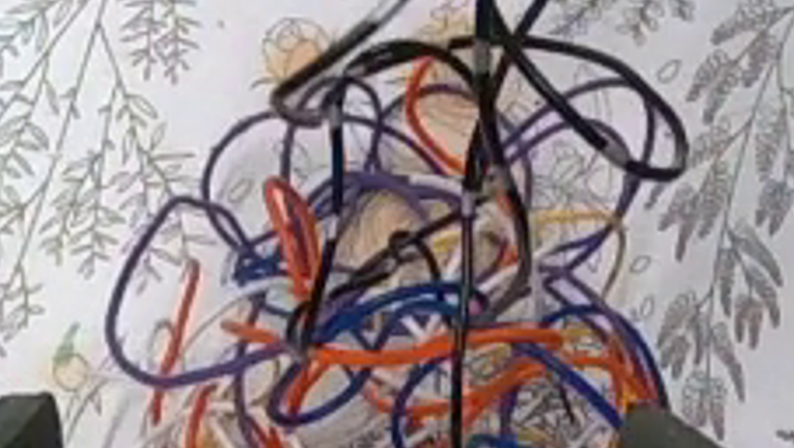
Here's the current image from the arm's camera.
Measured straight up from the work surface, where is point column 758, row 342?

0.0 cm.

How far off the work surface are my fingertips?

15.9 cm.

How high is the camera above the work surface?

30.8 cm.

